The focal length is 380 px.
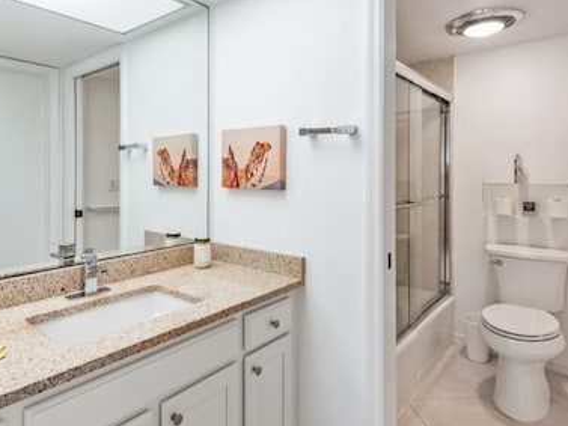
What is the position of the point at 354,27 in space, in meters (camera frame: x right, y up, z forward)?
(0.28, 0.76, 1.47)

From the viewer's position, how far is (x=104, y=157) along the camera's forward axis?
172cm

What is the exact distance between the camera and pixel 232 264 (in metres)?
1.93

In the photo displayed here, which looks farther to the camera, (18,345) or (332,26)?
(332,26)

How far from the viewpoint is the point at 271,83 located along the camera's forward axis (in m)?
1.72

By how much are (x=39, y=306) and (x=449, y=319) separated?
282 centimetres

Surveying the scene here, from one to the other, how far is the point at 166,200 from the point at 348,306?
105 cm

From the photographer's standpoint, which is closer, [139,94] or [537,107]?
[139,94]

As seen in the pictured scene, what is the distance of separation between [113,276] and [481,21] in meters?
2.45

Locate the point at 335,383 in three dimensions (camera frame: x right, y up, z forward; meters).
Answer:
(0.21, -0.70, 1.67)

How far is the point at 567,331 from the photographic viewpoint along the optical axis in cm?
277

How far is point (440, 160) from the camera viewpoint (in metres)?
3.05

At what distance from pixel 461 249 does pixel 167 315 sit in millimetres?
2543

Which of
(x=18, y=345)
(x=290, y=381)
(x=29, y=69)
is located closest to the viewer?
(x=18, y=345)

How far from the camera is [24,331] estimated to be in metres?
1.14

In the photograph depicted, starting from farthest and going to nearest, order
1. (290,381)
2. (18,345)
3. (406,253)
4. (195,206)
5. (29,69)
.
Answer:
(406,253) > (195,206) > (290,381) > (29,69) > (18,345)

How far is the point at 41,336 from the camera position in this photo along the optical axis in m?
1.11

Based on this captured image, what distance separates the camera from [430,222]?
292 centimetres

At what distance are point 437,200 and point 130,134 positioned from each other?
2.33 meters

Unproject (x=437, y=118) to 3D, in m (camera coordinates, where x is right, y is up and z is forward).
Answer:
(1.19, 0.76, 2.94)

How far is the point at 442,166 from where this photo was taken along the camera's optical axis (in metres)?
3.07

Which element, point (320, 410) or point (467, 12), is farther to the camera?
point (467, 12)

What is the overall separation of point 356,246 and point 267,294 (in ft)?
1.32
